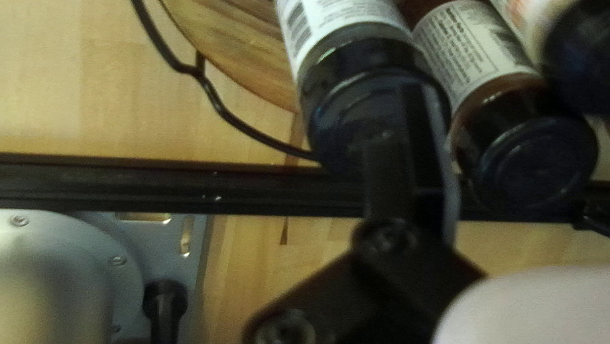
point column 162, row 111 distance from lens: 35.1cm
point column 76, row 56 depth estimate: 32.5cm
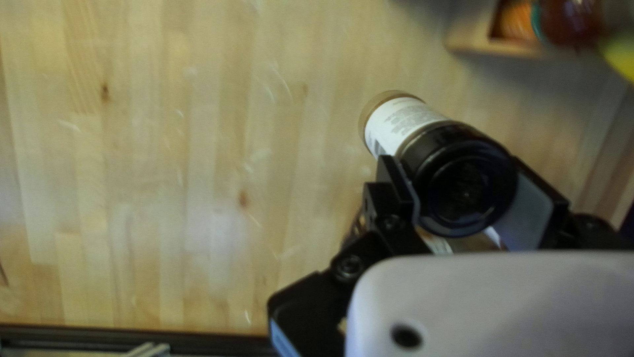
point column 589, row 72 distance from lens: 35.9cm
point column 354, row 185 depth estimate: 38.9cm
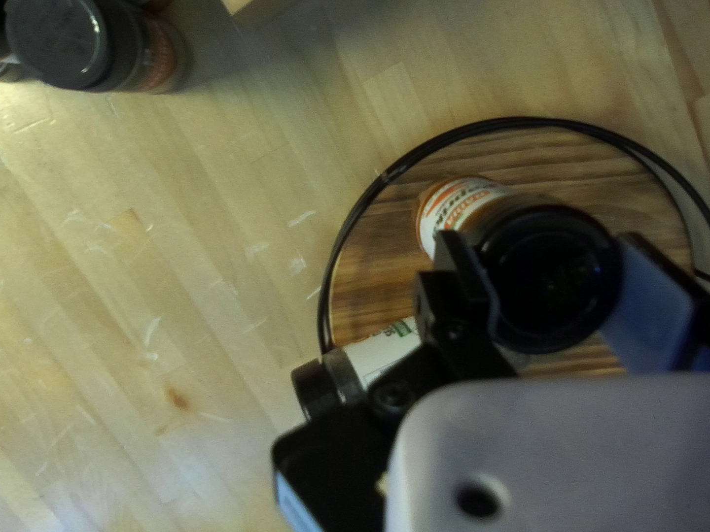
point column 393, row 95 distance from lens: 31.6cm
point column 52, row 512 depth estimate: 41.0cm
